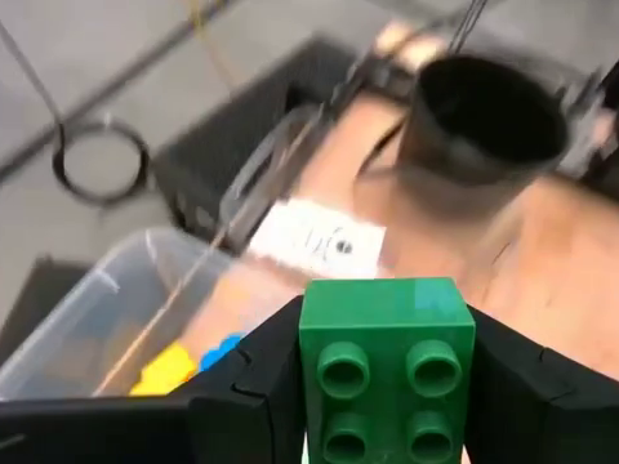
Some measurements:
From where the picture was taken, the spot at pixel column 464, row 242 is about 19 inches away.
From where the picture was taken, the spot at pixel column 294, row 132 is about 21 inches away.
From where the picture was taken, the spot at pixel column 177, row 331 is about 16 inches away.
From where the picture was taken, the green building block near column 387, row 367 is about 3 inches away.
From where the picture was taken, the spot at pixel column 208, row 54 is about 78 inches away.
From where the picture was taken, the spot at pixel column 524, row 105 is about 19 inches away.
